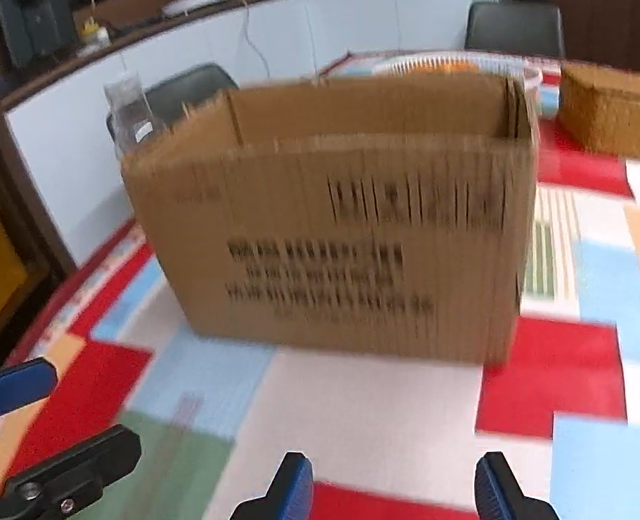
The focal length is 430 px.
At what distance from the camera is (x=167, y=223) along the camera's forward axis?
25.8 centimetres

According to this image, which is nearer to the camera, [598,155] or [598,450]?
[598,450]

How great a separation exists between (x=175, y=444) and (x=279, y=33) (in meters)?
1.86

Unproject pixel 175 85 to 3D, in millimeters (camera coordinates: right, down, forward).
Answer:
(-353, -427, 944)

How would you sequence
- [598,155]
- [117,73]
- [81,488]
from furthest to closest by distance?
1. [117,73]
2. [598,155]
3. [81,488]

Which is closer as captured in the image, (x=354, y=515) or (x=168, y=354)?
(x=354, y=515)

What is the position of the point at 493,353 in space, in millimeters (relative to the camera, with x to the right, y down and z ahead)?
(105, 55, 243)

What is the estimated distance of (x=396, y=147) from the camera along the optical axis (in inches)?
7.15

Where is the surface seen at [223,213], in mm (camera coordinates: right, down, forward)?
(-55, -27, 239)

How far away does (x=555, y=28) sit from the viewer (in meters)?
1.35

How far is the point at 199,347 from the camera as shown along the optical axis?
330 mm

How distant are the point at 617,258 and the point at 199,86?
97.0cm

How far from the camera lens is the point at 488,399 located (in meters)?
0.24

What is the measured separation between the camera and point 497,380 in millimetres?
247

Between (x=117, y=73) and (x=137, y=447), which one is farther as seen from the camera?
(x=117, y=73)

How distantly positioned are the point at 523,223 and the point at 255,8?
5.715ft

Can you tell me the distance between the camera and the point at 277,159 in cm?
20.5

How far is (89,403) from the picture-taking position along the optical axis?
12.19 inches

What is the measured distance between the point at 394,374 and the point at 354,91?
0.693ft

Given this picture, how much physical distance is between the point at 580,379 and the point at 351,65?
3.397ft

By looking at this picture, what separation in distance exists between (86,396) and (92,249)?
85.5 centimetres

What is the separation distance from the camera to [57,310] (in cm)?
42.7

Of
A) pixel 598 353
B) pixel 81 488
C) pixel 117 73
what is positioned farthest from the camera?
pixel 117 73
